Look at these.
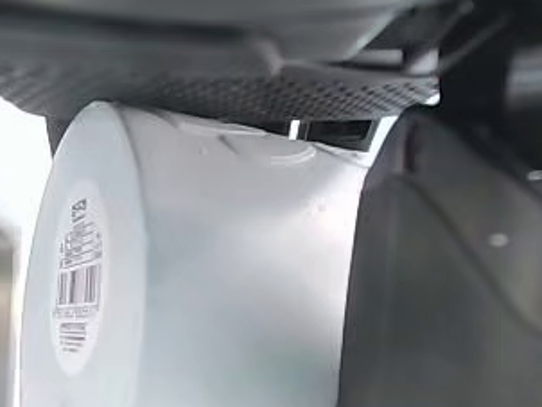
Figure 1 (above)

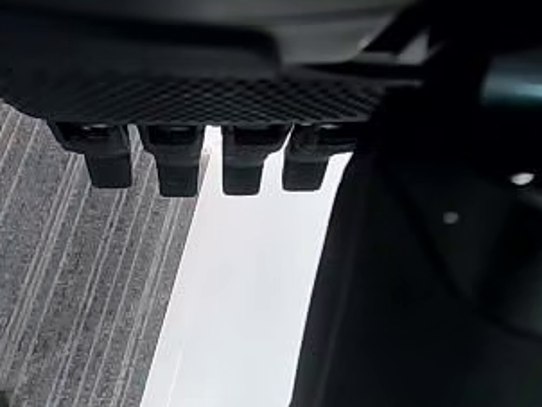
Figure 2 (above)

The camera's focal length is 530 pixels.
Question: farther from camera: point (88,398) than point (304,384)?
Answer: Yes

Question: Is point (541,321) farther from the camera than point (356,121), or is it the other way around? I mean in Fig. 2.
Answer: Point (356,121), I'd say.

